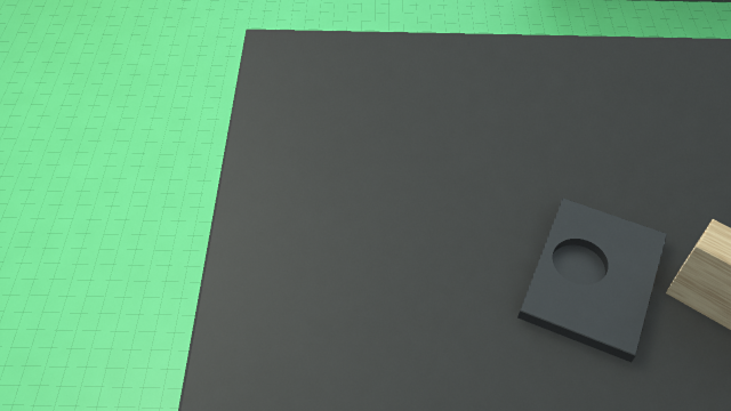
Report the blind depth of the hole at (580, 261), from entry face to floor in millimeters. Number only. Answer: 7
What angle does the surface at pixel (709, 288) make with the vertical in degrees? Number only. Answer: 0
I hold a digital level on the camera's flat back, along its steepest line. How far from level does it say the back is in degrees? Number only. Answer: 38
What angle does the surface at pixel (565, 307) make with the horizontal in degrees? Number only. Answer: 0
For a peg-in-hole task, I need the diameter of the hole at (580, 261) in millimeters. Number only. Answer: 32
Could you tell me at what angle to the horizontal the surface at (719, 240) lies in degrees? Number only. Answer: 0
